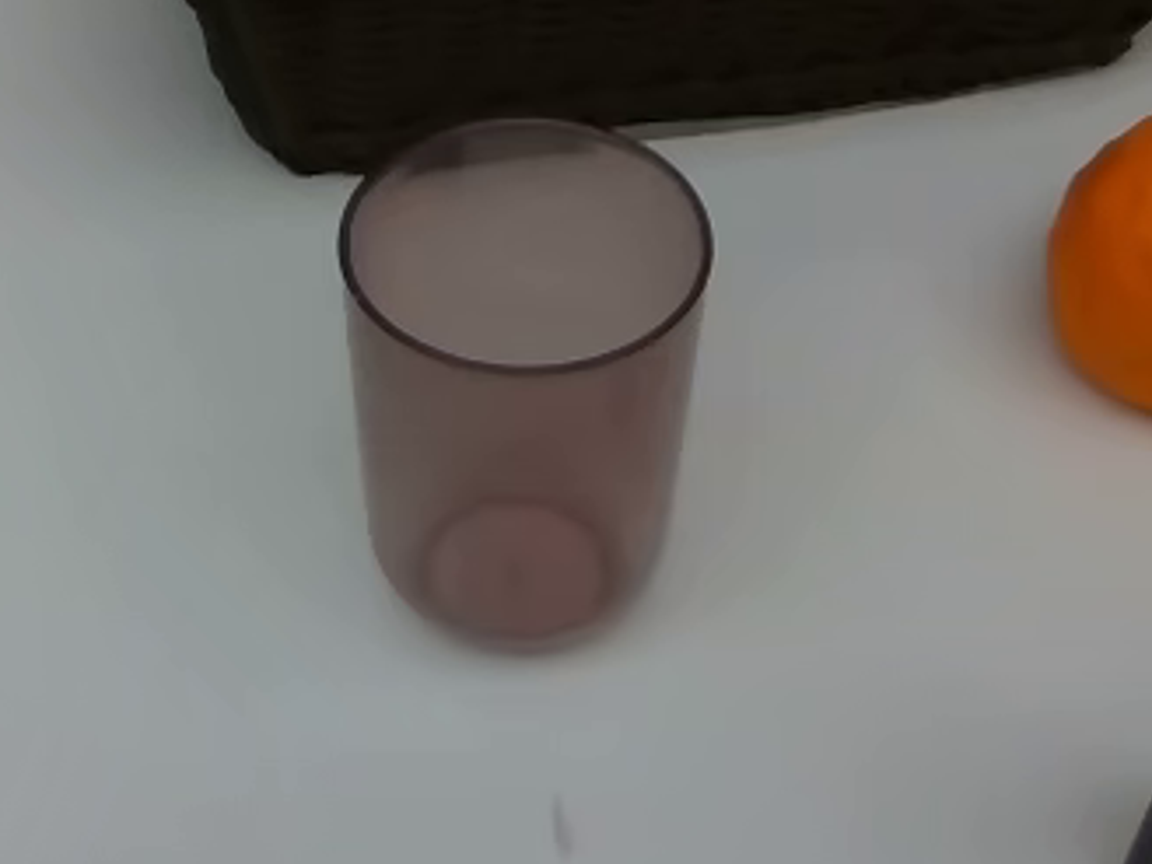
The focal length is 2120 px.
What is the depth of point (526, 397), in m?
0.379
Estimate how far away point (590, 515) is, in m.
0.414
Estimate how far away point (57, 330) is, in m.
0.524
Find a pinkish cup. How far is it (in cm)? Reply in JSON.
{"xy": [526, 379], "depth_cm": 37.6}
